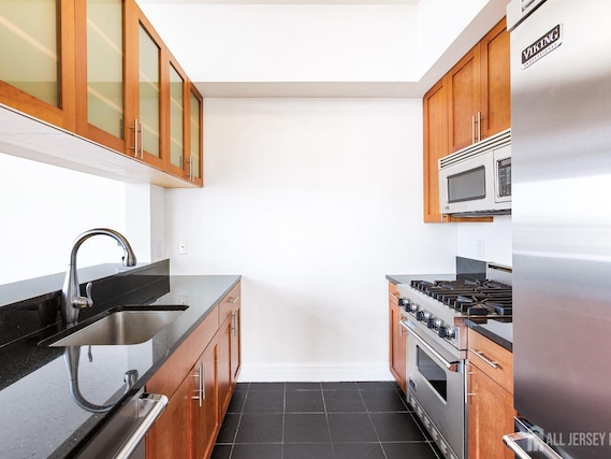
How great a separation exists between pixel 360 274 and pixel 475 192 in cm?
122

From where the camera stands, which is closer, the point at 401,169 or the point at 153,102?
the point at 153,102

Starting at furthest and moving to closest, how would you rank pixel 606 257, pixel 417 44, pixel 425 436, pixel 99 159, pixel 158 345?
pixel 417 44, pixel 425 436, pixel 99 159, pixel 158 345, pixel 606 257

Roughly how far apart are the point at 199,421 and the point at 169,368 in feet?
1.82

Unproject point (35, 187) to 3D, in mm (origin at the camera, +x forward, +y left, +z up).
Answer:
(2304, 1863, 289)

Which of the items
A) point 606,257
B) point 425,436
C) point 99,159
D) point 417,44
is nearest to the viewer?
point 606,257

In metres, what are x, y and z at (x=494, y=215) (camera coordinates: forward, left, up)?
(2.25, -1.23, 0.09)

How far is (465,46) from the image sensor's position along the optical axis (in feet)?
6.59

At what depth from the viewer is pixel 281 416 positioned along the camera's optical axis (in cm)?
228

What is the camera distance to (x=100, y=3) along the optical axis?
4.11ft

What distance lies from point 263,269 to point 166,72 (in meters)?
1.56

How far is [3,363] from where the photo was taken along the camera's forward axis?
978 mm

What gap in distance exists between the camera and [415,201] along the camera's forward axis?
284 cm

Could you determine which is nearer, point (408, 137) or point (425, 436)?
point (425, 436)

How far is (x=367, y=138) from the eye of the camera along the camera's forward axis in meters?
2.82

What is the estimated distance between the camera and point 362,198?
282 centimetres

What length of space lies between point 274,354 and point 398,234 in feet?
4.67

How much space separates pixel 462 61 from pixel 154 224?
92.7 inches

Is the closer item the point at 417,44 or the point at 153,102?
the point at 153,102

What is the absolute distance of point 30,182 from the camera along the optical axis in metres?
2.31

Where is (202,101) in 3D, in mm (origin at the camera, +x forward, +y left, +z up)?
(2750, 842, 1040)

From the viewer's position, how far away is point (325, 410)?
2.36m

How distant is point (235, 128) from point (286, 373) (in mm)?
2039
